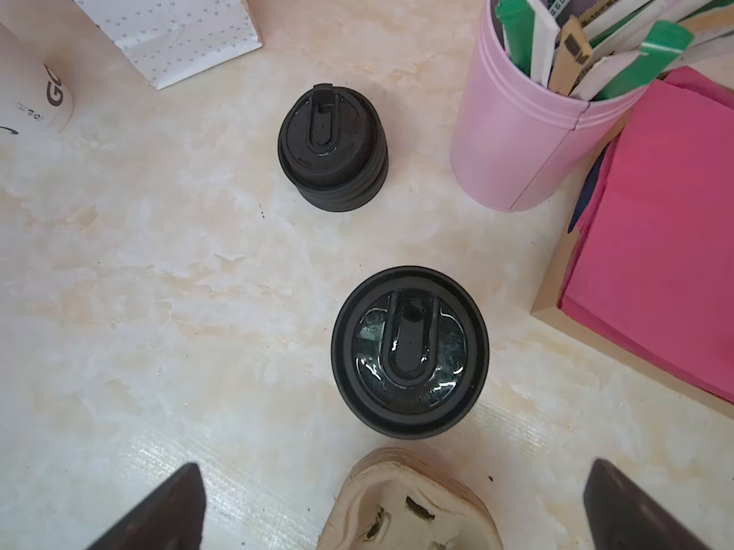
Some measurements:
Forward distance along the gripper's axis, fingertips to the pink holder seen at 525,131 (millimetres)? Still 187 millimetres.
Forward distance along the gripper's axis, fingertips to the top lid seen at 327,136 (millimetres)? Still 255 millimetres.
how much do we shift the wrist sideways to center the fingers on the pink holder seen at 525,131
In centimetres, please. 8.1 centimetres right, more or less.
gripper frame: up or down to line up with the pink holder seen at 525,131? It's up.
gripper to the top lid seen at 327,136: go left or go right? Pretty sure it's left.
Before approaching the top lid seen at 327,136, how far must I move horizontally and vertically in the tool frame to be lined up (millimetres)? Go 52 millimetres left and 35 millimetres up.
